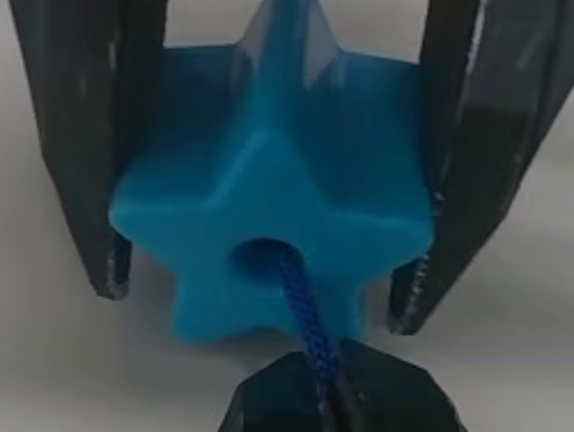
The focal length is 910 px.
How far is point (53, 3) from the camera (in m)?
0.086
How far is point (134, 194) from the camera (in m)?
0.088
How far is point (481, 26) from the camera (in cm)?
8.3
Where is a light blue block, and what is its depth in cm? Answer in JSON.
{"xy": [278, 180], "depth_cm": 8.4}
